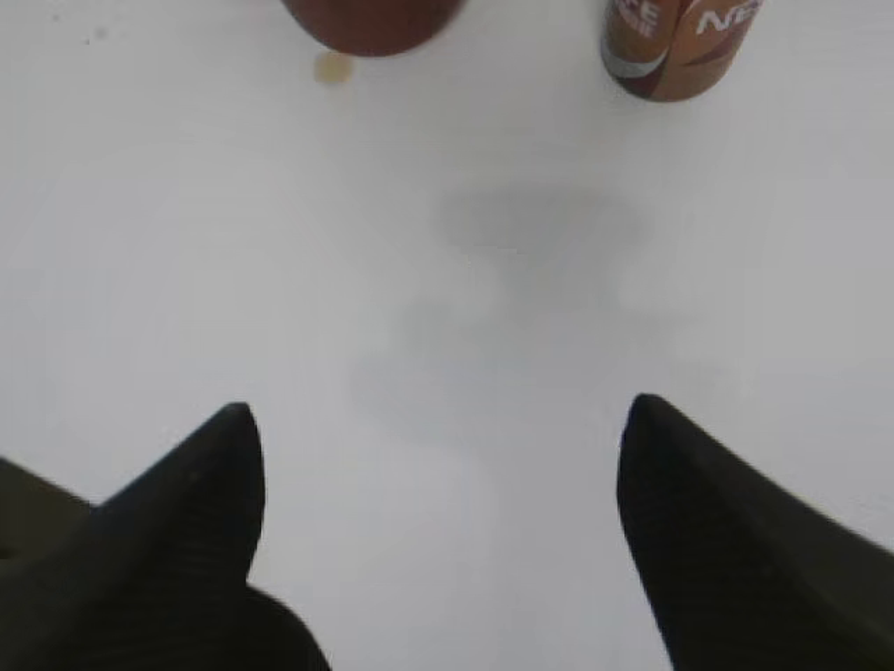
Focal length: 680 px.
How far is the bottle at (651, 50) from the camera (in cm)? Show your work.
True span ≈ 5.2 cm
Opposite edges: (602, 50), (736, 50)
Apparent span = 736 − 602 = 134 px
Depth = focal length × true span / apparent span = 680 × 5.2 / 134 = 26.4 cm
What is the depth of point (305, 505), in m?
0.28
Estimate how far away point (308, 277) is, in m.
0.30
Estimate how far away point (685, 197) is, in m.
0.29
